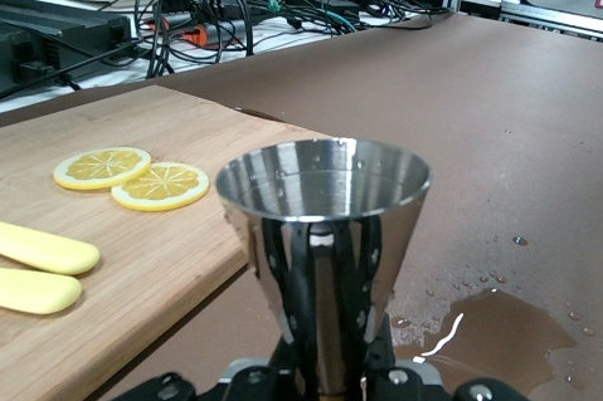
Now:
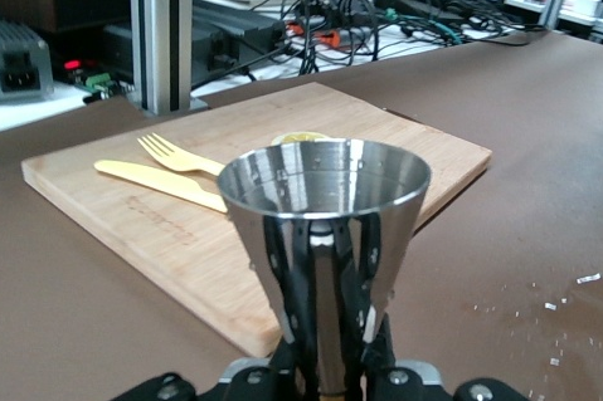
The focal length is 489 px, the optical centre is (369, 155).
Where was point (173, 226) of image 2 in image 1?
out of view
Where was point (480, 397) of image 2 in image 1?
on the gripper
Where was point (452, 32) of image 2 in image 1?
[346, 20]
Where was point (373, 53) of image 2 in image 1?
[246, 48]
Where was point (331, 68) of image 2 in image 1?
[192, 68]
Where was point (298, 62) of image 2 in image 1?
[145, 63]
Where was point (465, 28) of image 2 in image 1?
[362, 15]
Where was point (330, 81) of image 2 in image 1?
[183, 82]
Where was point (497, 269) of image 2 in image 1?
hidden
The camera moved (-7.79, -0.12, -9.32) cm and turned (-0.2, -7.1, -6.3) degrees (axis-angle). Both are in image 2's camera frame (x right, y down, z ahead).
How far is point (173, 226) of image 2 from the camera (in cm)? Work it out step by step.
In image 1: out of view, so can't triangulate
Depth ≈ 31.0 cm
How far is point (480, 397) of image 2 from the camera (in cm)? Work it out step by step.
In image 1: it moves with the camera, so can't triangulate
Depth ≈ 10.7 cm
